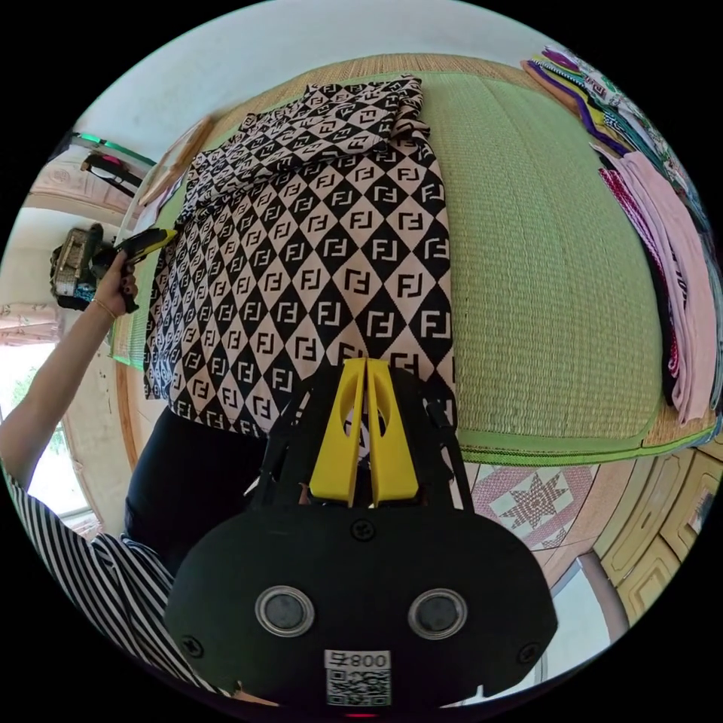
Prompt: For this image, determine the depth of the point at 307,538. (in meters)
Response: 0.041

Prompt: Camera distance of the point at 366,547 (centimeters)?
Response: 4.0

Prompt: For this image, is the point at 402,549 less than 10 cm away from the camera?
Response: yes

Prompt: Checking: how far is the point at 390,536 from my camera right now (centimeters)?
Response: 4.3

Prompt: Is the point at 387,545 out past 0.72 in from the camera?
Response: yes

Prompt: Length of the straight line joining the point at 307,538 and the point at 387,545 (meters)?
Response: 0.020

